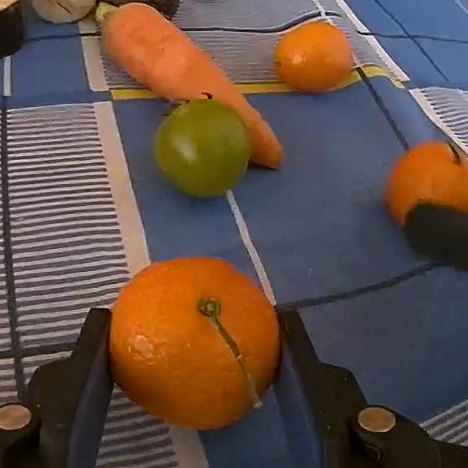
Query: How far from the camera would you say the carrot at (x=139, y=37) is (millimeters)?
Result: 198 mm
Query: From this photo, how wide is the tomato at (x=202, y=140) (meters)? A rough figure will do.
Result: 0.03 m
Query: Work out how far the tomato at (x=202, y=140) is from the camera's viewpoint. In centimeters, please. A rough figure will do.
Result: 16 cm
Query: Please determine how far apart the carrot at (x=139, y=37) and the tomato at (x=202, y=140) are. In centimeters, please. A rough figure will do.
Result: 6 cm
